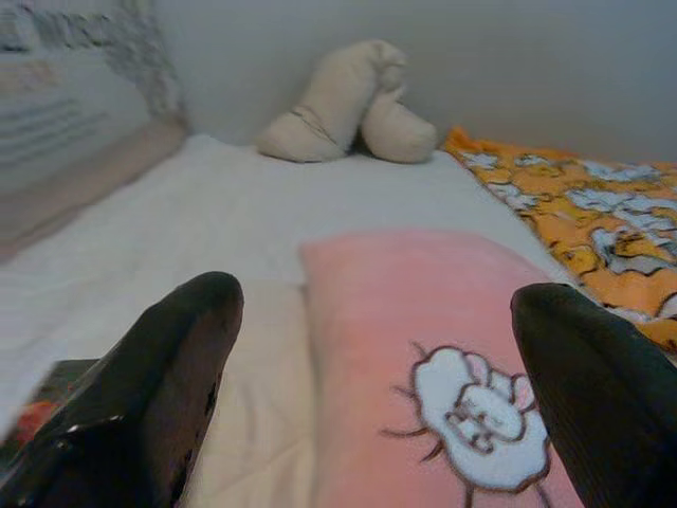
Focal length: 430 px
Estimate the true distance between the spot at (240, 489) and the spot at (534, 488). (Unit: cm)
approx 19.9 centimeters
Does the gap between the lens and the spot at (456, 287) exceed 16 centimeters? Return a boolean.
true
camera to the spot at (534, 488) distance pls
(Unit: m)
Maybe 0.203 meters.
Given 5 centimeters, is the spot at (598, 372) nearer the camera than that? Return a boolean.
false
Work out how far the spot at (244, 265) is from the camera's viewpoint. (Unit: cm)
The spot at (244, 265) sits about 59.9 centimeters away.
